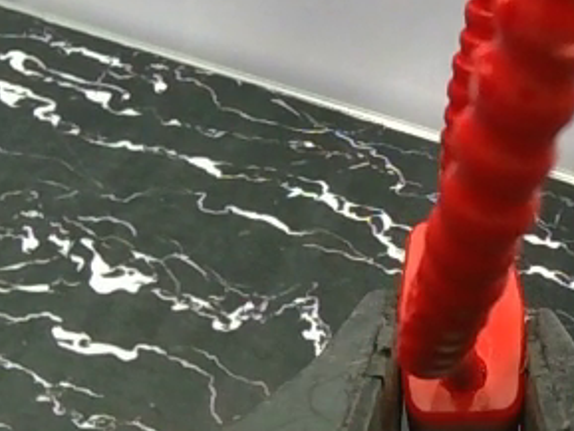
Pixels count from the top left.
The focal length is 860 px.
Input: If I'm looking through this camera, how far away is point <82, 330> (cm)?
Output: 55.8
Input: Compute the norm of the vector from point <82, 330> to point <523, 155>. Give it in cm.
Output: 51.3
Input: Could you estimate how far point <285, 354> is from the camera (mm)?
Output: 559
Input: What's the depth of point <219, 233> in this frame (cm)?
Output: 62.7
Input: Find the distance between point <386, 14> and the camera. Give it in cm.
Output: 71.9
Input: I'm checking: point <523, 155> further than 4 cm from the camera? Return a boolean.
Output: true
